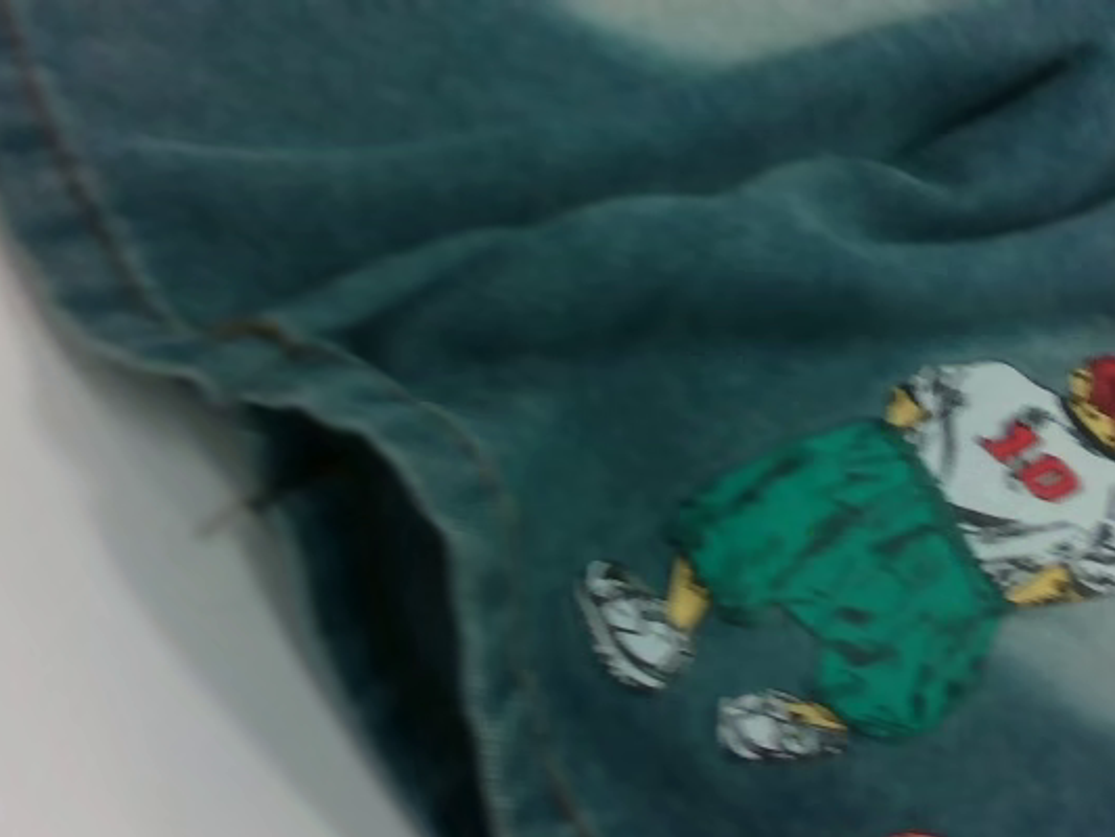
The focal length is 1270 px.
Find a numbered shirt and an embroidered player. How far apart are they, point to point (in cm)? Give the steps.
Numbered shirt: at (1040, 501), depth ≈ 26.3 cm
Embroidered player: at (896, 532), depth ≈ 24.3 cm
Offset across the image ≈ 3.5 cm
Depth offset = 26.3 - 24.3 = 2.0 cm
Total distance = sqrt(offset across the image^2 + depth offset^2) = sqrt(3.5^2 + 2.0^2) = 4.0 cm
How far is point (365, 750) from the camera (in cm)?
19.5
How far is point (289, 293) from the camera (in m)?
0.22
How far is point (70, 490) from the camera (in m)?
0.20
